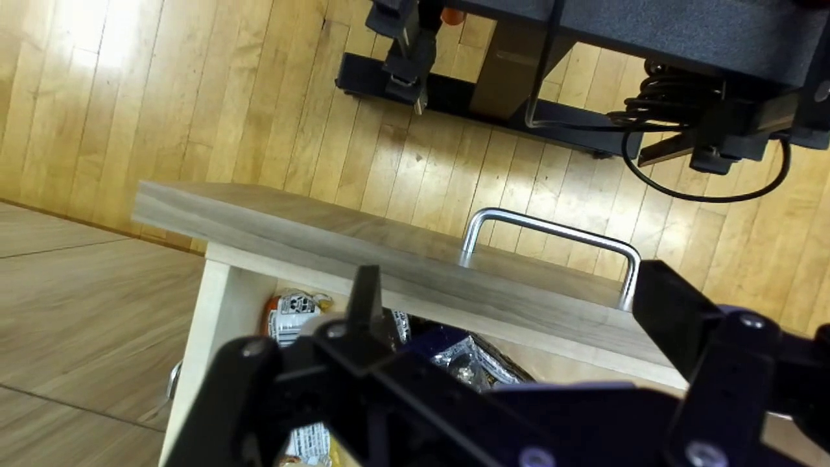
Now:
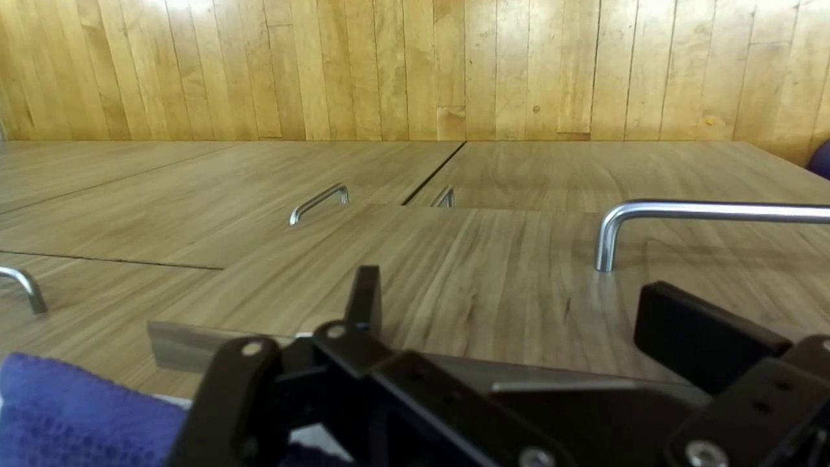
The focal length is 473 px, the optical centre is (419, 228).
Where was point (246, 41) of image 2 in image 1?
[162, 145]
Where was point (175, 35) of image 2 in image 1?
[89, 116]
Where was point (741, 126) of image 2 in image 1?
hidden
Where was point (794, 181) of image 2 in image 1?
hidden
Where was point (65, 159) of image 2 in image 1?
out of view
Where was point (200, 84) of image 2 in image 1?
[98, 167]
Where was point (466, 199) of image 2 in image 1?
hidden
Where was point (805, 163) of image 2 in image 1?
hidden
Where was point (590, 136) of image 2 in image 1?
hidden
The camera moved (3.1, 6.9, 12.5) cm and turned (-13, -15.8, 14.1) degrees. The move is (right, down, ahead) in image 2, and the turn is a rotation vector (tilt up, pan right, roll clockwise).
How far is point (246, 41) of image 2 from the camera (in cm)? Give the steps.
In image 1: (162, 145)
Lens distortion: small
With the camera's turn undone = (162, 145) rotated by (13, 15.8, -14.1) degrees = (279, 92)
Parallax in y = 92 − 41 = 51 px
Pixels from centre = 92 − 228 = -136 px
Depth = (focal length × move down − pixels from centre × move ahead) ÷ parallax = (473 × 6.9 − (-136) × 12.5) ÷ 51 = (3263.7 − (-1700)) ÷ 51 = 4963.7 ÷ 51 = 97.3 cm
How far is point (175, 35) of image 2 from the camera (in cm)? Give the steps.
In image 1: (89, 116)
Lens distortion: small
With the camera's turn undone = (89, 116) rotated by (13, 15.8, -14.1) degrees = (215, 85)
Parallax in y = 85 − 35 = 50 px
Pixels from centre = 85 − 228 = -143 px
Depth = (focal length × move down − pixels from centre × move ahead) ÷ parallax = (473 × 6.9 − (-143) × 12.5) ÷ 50 = (3263.7 − (-1787.5)) ÷ 50 = 5051.2 ÷ 50 = 101.0 cm
